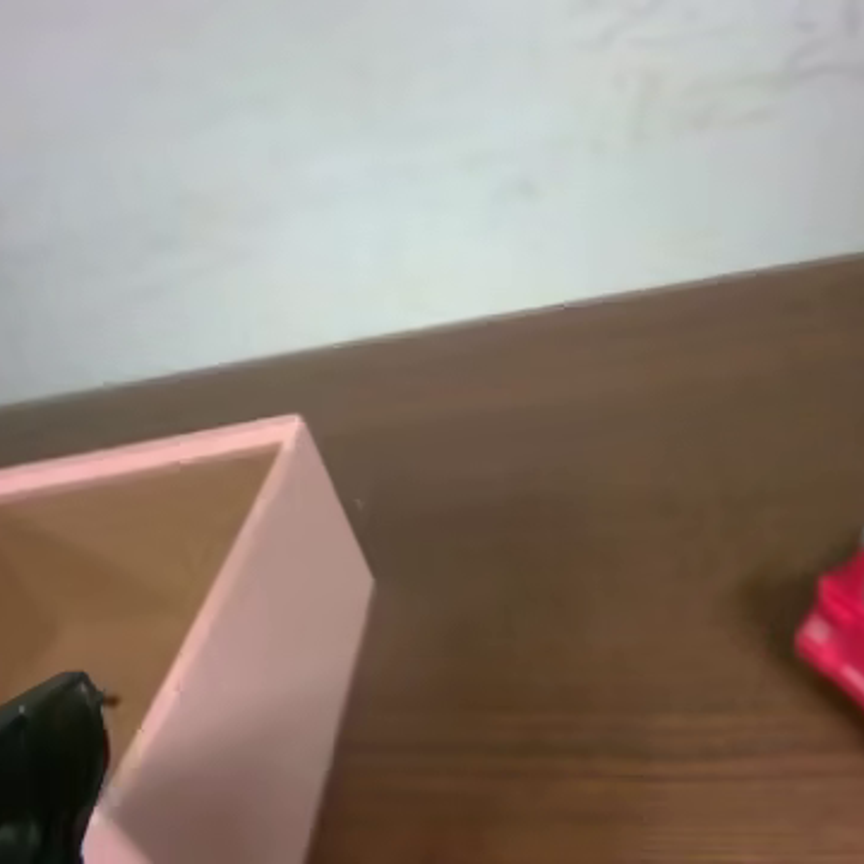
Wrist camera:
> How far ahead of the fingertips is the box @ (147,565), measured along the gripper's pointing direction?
Something like 10.1 inches.
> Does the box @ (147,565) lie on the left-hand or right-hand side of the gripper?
The answer is left.
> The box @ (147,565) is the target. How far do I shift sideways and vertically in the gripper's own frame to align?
Move 6.7 inches left and 6.1 inches down.
